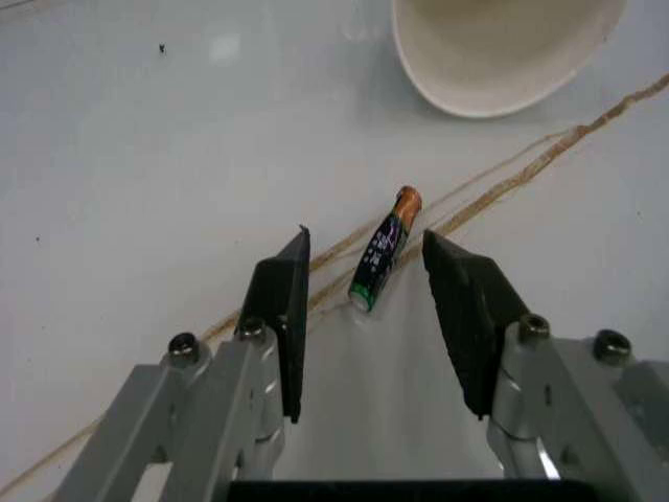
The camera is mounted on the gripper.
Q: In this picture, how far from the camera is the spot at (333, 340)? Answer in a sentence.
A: The estimated depth of the spot at (333, 340) from the camera is 5.0 inches.
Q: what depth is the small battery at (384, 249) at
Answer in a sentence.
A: The photo places the small battery at (384, 249) at a depth of 5.1 inches.
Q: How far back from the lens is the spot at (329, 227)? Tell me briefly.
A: The depth of the spot at (329, 227) is 5.9 inches.
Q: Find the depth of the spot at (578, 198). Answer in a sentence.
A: Seen from the camera, the spot at (578, 198) lies at a depth of 5.6 inches.
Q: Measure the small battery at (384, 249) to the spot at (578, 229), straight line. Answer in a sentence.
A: The estimated distance from the spot at (578, 229) to the small battery at (384, 249) is 3.2 inches.
